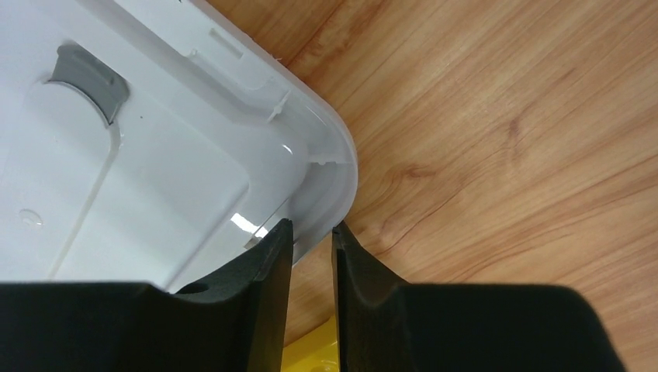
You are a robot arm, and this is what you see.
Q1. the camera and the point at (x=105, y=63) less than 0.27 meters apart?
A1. Yes.

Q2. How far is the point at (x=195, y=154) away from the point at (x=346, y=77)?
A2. Around 0.070 meters.

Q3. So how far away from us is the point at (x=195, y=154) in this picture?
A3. Around 0.140 meters.

